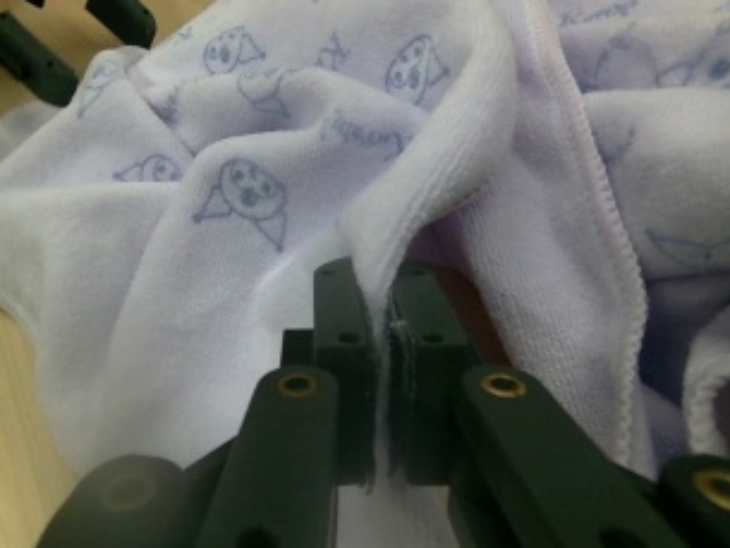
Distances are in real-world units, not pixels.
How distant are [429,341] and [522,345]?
28mm

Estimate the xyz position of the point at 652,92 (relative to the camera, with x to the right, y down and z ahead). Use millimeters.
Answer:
(66, -42, 126)

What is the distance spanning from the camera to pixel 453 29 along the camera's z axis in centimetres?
13.2

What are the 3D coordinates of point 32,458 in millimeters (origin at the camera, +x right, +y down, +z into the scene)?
(-104, 58, 153)

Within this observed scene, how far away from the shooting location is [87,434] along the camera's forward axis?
136mm

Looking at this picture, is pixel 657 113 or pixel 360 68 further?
pixel 360 68

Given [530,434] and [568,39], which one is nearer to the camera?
[530,434]

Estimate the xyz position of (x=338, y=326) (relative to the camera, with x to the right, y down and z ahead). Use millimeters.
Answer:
(-4, 8, 83)

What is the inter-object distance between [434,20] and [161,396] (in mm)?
121

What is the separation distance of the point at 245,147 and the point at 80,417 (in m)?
0.089

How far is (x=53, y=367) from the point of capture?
0.481ft

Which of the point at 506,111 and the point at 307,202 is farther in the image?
the point at 307,202

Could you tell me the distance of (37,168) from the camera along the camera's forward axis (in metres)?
0.191

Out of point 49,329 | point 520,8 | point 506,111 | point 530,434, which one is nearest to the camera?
point 530,434

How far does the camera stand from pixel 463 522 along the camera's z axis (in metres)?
0.073

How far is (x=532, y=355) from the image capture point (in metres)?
0.100

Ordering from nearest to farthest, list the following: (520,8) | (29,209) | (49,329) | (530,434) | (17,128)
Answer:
(530,434), (520,8), (49,329), (29,209), (17,128)

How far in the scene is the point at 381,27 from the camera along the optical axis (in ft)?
0.513

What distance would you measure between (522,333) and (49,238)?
154 mm

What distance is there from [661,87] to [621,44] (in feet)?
0.069

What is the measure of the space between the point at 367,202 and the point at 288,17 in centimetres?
10.1

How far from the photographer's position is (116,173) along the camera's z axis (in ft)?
0.608

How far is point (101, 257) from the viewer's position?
6.35 inches
